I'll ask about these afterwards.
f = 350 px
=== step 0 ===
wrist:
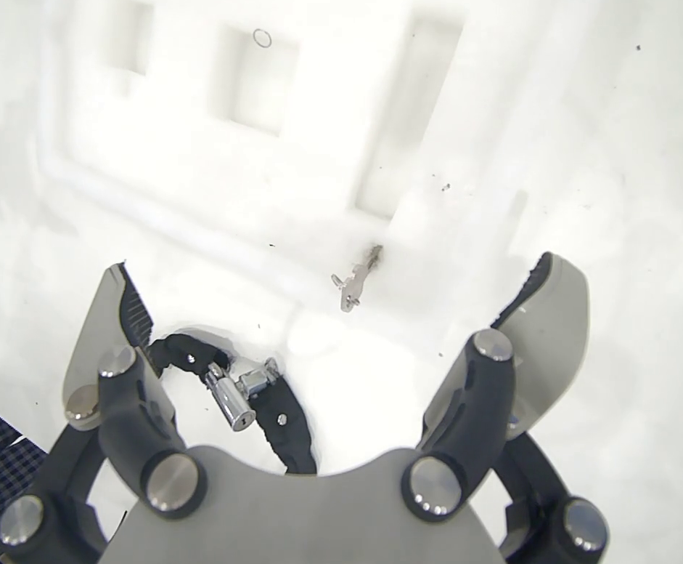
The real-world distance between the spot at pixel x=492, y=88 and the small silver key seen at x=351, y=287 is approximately 111 mm.
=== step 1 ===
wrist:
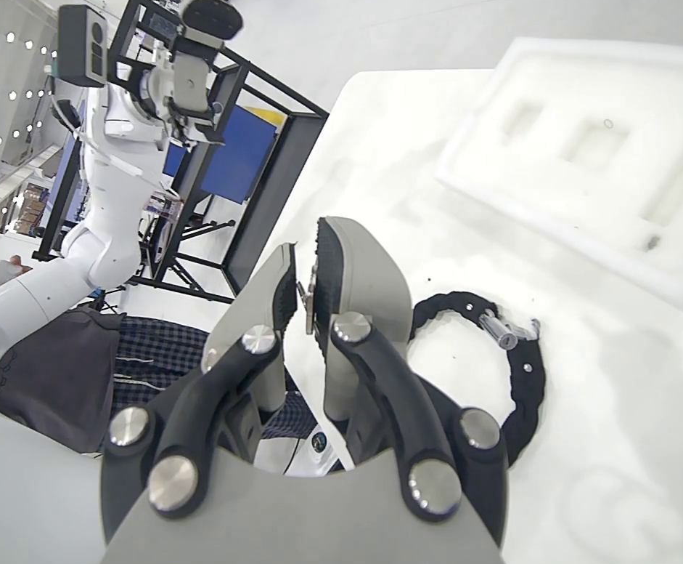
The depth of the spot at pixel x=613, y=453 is 314 mm.
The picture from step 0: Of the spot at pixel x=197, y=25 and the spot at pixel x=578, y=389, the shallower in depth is the spot at pixel x=197, y=25.
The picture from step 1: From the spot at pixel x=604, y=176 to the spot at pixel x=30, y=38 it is 7854 mm.
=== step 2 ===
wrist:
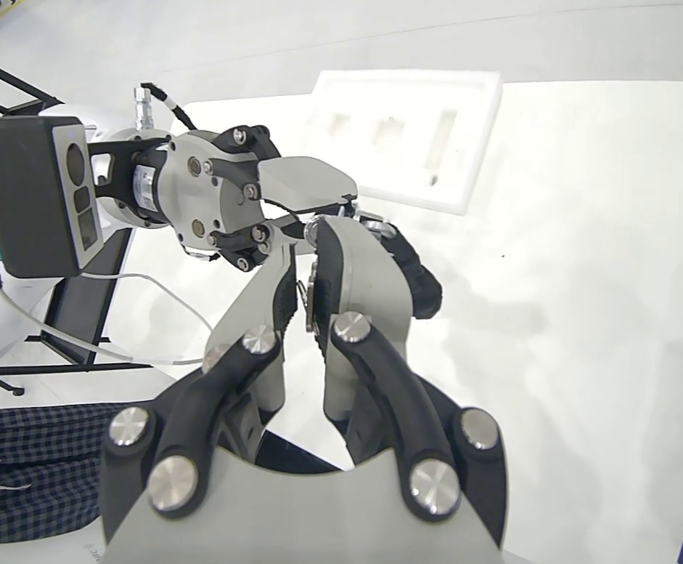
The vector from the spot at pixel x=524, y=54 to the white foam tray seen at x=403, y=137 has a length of 937 mm.
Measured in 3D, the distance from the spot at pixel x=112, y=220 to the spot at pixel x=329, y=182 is 189 mm.
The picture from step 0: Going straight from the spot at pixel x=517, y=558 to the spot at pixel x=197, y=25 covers 245 mm.
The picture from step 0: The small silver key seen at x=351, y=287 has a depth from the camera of 183 mm.
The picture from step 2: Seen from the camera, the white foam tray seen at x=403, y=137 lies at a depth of 526 mm.
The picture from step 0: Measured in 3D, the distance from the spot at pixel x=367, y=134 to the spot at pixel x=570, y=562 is 159 mm.
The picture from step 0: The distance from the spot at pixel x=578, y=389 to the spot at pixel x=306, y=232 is 180 mm.
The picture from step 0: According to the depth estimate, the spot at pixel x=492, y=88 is 140 mm from the camera.
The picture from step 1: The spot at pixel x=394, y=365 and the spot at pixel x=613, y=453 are 346 mm apart.
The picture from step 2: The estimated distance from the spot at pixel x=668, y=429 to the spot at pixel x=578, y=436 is 91 mm.
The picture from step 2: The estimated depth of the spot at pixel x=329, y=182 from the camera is 178 mm.
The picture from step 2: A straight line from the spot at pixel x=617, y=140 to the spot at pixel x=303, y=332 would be 518 mm long.
